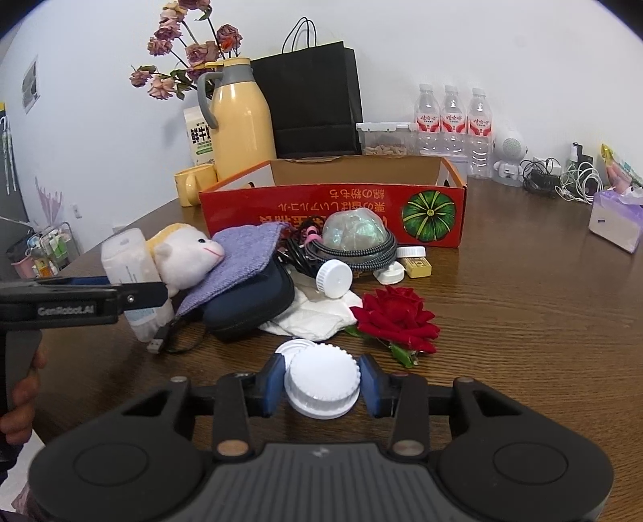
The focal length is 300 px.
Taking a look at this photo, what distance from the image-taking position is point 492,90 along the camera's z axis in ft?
1.689

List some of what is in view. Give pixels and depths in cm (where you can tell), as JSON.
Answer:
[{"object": "white ribbed lid", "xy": [322, 382], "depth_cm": 13.2}, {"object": "red cardboard box", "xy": [333, 209]}]

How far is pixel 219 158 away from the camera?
22.59 inches

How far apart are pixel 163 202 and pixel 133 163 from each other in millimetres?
241

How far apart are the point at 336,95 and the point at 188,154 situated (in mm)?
588

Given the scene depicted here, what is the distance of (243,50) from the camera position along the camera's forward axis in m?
0.632

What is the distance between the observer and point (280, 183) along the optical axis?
0.561 metres

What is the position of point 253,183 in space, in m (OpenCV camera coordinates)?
(-0.120, -0.188, 0.492)

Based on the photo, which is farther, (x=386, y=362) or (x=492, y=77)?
(x=492, y=77)

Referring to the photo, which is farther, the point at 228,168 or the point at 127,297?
the point at 228,168

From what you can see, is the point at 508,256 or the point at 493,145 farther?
the point at 493,145

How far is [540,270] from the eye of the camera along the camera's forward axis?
0.262 metres

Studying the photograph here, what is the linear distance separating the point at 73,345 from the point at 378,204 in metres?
0.365

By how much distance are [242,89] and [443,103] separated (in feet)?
1.521

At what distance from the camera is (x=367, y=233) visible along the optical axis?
26.2 centimetres

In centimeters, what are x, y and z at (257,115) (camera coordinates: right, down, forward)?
(-13.6, -36.5, 53.7)

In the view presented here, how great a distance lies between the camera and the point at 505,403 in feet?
0.231

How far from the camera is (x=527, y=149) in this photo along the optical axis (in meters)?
0.527
